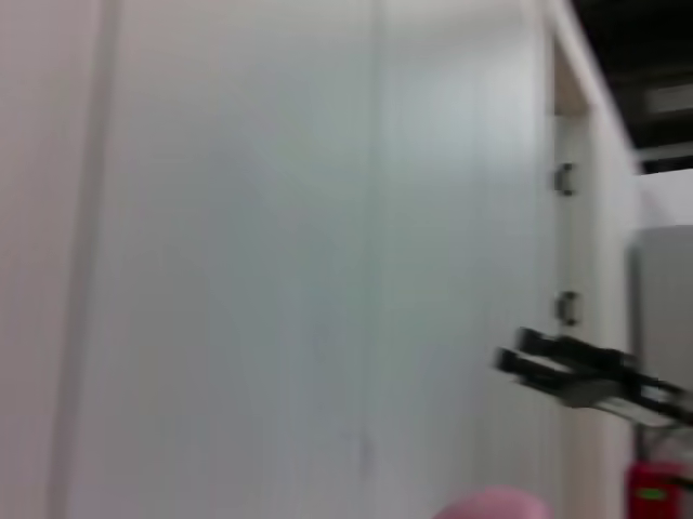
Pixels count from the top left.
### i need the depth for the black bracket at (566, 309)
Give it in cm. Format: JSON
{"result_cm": 124.8}

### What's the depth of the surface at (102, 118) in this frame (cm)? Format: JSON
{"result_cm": 34.1}

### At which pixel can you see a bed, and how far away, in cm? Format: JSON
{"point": null, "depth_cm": null}

